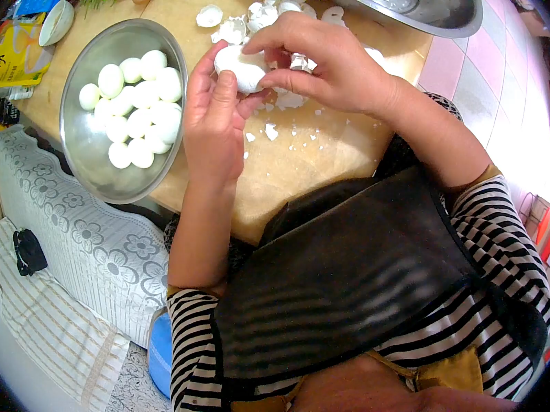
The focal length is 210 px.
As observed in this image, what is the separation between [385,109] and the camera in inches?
6.37

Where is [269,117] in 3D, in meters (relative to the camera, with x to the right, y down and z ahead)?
(-0.007, -0.128, 0.287)

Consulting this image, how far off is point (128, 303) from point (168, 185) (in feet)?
1.720

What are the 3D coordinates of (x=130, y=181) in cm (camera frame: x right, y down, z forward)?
(-22.4, -3.5, 27.3)

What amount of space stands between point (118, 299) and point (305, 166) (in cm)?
75.5

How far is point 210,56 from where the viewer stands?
0.529ft

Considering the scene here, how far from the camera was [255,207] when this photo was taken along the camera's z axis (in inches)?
13.57

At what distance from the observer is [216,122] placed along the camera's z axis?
0.568ft

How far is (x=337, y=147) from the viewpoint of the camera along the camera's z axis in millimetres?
305

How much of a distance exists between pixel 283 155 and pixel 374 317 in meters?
0.247

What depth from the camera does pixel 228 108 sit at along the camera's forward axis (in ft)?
0.563

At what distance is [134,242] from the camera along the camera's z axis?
0.581 meters

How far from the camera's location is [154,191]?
1.095 ft

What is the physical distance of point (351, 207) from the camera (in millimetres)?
231

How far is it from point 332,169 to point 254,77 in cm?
19.4

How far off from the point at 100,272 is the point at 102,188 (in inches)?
18.67

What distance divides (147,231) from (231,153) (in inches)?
24.10

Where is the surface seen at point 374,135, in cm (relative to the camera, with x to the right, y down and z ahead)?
(15.8, -10.9, 29.4)
